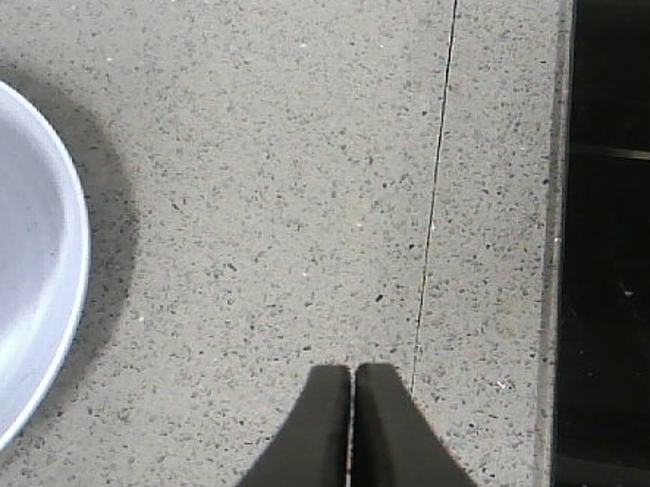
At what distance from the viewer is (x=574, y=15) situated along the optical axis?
0.372 m

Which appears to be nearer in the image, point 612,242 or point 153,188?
point 612,242

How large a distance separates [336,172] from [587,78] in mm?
134

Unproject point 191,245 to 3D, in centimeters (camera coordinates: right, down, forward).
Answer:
(-6.2, 0.1, 34.3)

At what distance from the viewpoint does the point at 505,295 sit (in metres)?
0.322

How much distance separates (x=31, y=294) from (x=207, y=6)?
0.576ft

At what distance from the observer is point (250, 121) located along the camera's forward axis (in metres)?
0.365

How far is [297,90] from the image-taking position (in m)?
0.369

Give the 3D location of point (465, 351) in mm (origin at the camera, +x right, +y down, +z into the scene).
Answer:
(62, 47, 315)

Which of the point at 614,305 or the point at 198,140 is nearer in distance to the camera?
the point at 614,305

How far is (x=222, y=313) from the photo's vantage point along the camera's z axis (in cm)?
33.0

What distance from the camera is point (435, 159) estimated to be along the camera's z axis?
1.147ft

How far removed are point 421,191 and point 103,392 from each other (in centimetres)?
17.0

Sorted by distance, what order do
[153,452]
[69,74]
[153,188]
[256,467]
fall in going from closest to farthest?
1. [256,467]
2. [153,452]
3. [153,188]
4. [69,74]

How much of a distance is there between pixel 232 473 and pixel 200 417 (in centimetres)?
2.8

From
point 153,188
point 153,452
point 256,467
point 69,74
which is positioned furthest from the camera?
point 69,74

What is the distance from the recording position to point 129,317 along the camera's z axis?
0.333m

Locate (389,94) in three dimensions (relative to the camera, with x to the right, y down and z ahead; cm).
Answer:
(3.3, -7.6, 36.4)

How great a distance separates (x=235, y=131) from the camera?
0.363m

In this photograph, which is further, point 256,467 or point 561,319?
point 561,319

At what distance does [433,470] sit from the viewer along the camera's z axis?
8.4cm

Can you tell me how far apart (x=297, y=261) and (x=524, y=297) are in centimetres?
10.5
